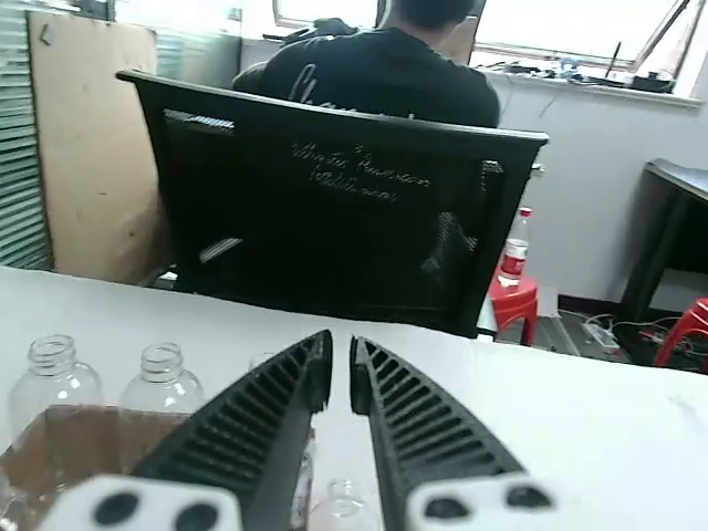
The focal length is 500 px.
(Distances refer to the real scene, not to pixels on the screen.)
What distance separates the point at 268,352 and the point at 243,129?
0.862 feet

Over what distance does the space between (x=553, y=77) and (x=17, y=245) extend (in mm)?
1827

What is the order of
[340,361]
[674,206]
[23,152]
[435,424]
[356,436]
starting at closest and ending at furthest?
[435,424] → [356,436] → [340,361] → [23,152] → [674,206]

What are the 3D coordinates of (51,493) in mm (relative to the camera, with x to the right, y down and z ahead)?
(-175, 127, 276)

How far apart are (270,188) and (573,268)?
6.291 feet

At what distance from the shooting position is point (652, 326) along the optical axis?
204.2 cm

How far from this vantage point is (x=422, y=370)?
0.445 meters

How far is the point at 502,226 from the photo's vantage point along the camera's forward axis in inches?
22.46

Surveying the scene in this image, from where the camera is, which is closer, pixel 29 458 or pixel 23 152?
pixel 29 458

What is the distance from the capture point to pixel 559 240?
216.6cm

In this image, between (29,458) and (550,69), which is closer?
(29,458)

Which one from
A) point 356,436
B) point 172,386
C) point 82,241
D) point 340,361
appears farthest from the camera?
point 82,241

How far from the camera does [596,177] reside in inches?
80.22

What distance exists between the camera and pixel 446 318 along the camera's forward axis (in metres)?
0.654

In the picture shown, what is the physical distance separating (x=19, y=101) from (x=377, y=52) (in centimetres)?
74.7

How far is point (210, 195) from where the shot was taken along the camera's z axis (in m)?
0.608

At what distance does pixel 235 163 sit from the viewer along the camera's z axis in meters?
0.577

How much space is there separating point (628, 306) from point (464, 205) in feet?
6.004

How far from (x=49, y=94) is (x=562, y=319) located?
189.0 cm

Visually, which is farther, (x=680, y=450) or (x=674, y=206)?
(x=674, y=206)

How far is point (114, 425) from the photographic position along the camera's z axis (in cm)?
27.0

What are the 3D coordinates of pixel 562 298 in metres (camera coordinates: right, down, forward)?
(0.873, 0.145, 2.235)

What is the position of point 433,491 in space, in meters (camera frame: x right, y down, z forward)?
(0.010, 0.034, 0.075)
